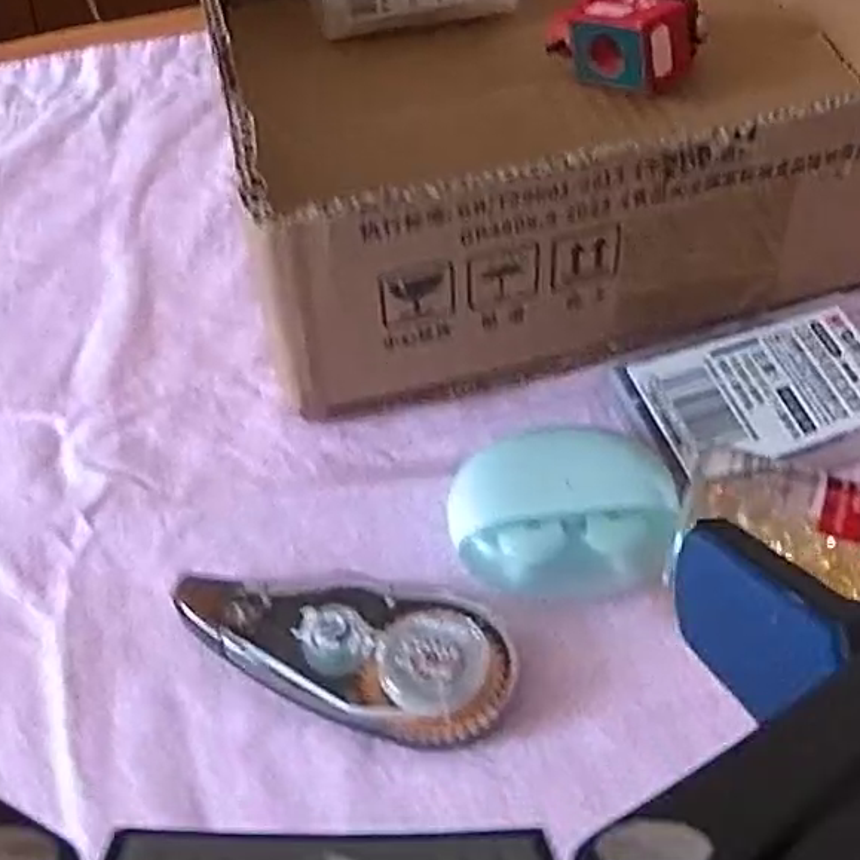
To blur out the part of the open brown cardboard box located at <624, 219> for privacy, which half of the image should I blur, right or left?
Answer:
Right.
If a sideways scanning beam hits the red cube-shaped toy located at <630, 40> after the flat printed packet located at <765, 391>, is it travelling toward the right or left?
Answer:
Left.
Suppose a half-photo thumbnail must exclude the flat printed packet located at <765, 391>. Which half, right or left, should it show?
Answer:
Left.
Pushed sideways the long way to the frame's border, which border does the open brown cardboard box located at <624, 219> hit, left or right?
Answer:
Left.
